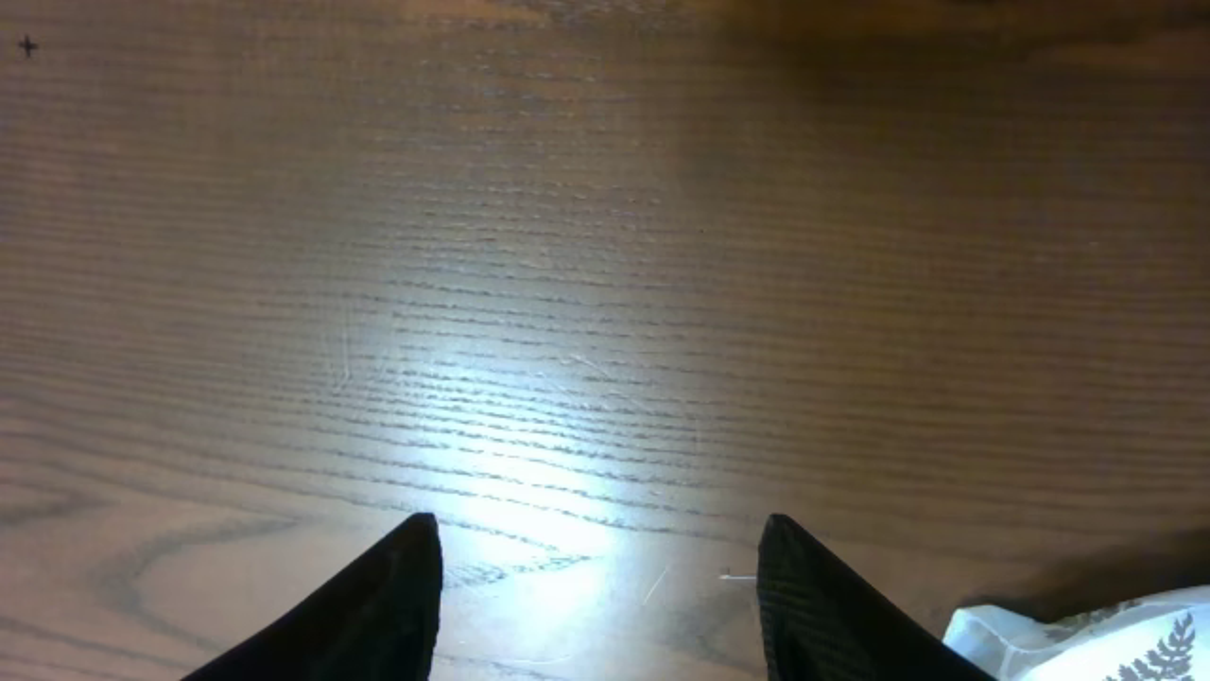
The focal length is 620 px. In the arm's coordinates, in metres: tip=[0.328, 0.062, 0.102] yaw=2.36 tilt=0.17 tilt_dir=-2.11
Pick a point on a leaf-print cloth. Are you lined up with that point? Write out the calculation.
Leaf-print cloth: pixel (1137, 642)
Going straight down, the gripper lands at: (615, 353)
Offset right in the picture ≈ 0.176 m
Offset up in the picture ≈ -0.092 m
Picture right, in the arm's axes = (cos(yaw), sin(yaw)) = (cos(2.36), sin(2.36)) = (-0.710, 0.704)
Picture up, in the arm's axes = (-sin(yaw), cos(yaw)) = (-0.704, -0.710)
Move = offset right × picture right + offset up × picture up = 0.176 × (-0.710, 0.704) + (-0.092) × (-0.704, -0.710) = (-0.060, 0.189) m
New position = tip + move = (0.328, 0.062) + (-0.060, 0.189) = (0.268, 0.251) m
Length of the move = √((-0.060)² + 0.189²) = 0.198 m
Lined up (within 0.02 m)? 0.198 ≥ 0.02, so no
